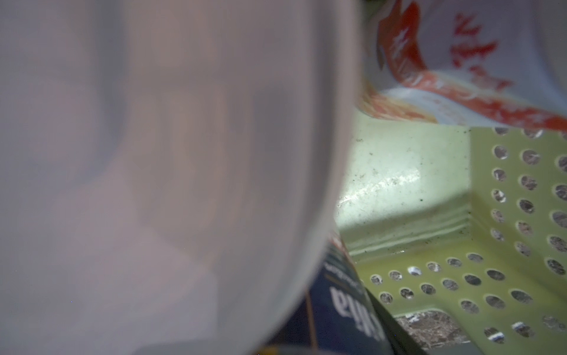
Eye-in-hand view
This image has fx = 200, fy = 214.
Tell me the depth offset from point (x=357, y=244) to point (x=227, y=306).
approx. -9.6 centimeters
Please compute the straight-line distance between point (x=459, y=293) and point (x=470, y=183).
approx. 7.9 centimeters
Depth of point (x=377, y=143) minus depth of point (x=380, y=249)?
approx. -3.1 centimeters
